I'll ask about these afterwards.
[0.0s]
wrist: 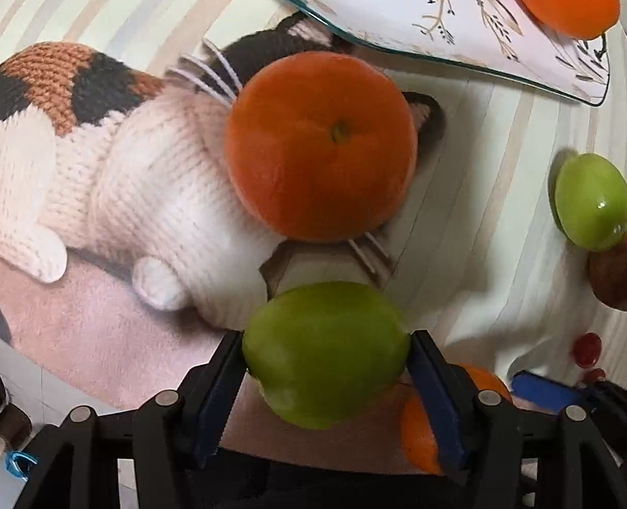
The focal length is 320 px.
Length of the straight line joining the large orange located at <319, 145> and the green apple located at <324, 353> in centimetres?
roughly 6.2 cm
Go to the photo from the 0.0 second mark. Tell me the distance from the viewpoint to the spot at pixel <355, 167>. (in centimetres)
roughly 8.2 cm
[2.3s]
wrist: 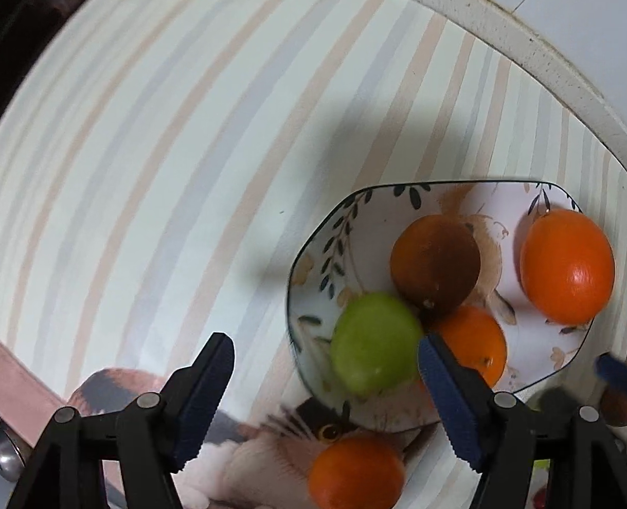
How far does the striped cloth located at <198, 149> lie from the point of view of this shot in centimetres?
roughly 20.2 cm
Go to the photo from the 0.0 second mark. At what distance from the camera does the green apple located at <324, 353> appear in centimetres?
roughly 9.5 cm
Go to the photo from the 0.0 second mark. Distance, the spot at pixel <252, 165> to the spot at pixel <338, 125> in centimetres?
roughly 2.5 cm
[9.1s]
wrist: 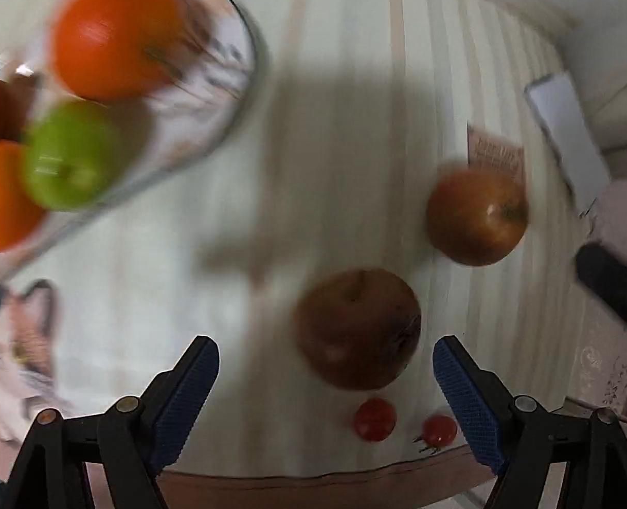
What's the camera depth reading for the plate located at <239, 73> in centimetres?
roughly 14.3 cm
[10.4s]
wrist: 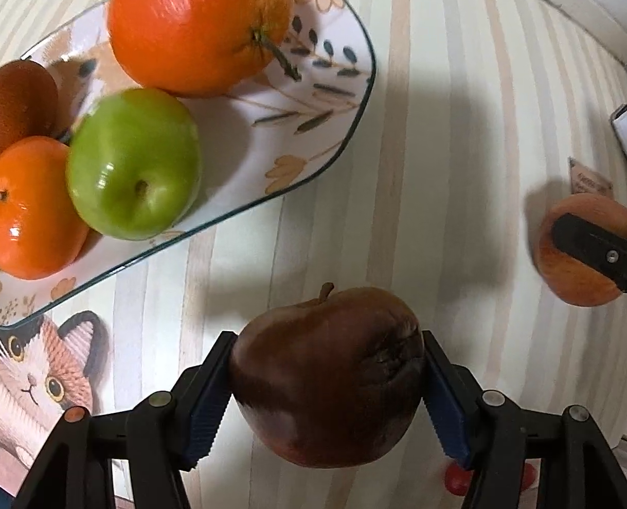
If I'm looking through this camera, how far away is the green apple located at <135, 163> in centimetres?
roughly 8.3 cm
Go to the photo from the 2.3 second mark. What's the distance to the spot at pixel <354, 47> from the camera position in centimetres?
roughly 22.0 cm
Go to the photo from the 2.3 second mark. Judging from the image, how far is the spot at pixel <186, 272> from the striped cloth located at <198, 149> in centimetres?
roughly 8.5 cm
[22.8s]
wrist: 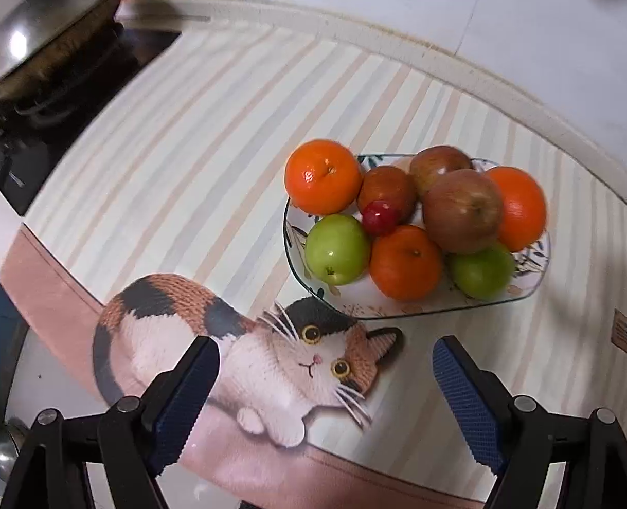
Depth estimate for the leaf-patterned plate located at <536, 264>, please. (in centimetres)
roughly 26.9 cm
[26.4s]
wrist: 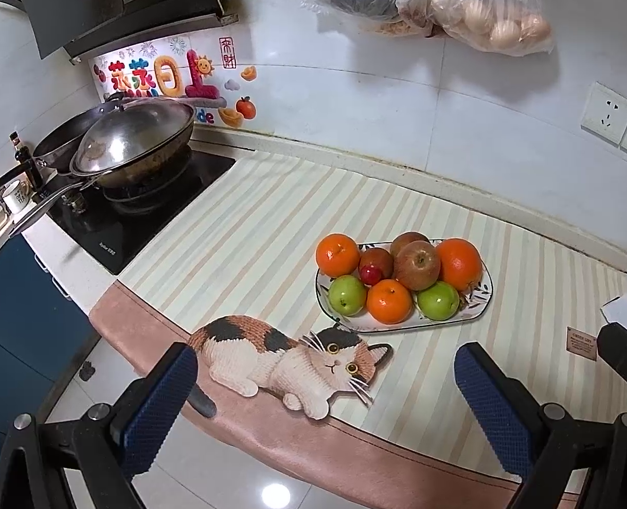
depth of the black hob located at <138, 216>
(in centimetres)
roughly 63.5 cm
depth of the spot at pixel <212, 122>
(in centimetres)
roughly 79.4 cm
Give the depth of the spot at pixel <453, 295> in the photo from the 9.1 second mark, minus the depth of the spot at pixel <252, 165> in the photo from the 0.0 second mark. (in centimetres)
12.0 cm
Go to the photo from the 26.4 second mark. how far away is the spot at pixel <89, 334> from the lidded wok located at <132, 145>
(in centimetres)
roughly 115.2 cm
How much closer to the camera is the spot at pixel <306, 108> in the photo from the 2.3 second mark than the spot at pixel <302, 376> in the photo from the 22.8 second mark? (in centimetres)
4.3 cm
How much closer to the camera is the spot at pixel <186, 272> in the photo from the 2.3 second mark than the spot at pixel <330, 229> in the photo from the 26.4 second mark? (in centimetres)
37.7 cm
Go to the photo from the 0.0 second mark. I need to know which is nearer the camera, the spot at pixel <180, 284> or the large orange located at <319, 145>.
the large orange located at <319, 145>
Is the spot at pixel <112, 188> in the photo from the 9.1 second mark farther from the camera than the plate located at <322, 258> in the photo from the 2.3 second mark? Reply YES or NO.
NO
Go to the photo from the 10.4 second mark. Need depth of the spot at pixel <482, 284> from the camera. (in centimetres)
roughly 15.8 cm
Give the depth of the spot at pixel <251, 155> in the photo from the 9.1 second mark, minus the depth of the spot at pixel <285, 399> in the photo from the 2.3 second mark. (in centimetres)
-2.7 cm
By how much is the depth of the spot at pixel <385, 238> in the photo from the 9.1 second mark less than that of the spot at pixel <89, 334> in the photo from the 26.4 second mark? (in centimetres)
101.2 cm
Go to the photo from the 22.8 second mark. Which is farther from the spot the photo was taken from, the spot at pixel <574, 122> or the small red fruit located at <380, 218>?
the spot at pixel <574, 122>
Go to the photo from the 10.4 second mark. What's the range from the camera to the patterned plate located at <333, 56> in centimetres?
roughly 13.2 cm
